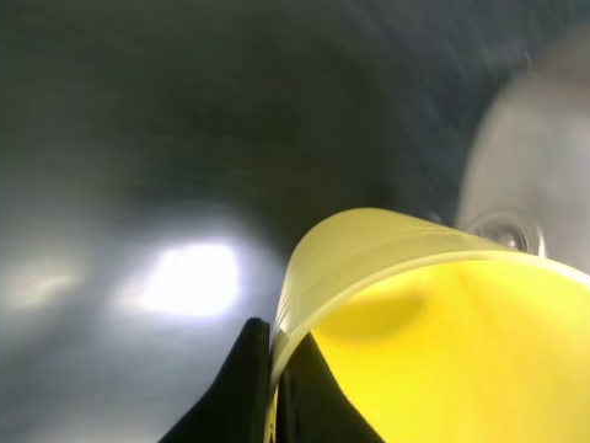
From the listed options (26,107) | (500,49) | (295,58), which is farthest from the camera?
(500,49)

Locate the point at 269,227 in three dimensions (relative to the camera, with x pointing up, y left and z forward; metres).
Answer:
(-0.003, 0.012, 0.186)

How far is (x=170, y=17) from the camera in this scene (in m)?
0.155

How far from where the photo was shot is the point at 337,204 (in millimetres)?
194

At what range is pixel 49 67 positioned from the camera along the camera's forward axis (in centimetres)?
14.4

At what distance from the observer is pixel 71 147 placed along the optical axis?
0.152 m

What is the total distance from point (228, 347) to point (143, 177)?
9.1 centimetres

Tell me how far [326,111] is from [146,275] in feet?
0.360

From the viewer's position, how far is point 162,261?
17.3 centimetres

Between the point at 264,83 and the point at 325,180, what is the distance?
0.052 meters

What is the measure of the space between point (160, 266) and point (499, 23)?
19.7cm

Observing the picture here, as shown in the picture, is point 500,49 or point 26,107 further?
point 500,49

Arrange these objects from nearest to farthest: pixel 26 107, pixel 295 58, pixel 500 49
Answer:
pixel 26 107 → pixel 295 58 → pixel 500 49

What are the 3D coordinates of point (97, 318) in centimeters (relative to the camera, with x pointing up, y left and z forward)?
(-4.3, 8.8, 16.9)

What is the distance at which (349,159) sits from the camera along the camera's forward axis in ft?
0.632

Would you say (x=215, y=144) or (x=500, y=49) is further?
(x=500, y=49)

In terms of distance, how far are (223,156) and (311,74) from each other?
0.054m

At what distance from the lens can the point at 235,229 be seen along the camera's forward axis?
181 mm

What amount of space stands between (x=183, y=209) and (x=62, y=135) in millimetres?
57

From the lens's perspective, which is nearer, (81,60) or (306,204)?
(81,60)

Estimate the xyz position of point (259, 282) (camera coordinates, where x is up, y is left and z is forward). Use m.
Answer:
(-0.029, 0.017, 0.191)

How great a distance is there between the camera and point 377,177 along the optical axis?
19.9 cm

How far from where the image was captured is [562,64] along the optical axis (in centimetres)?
21.8
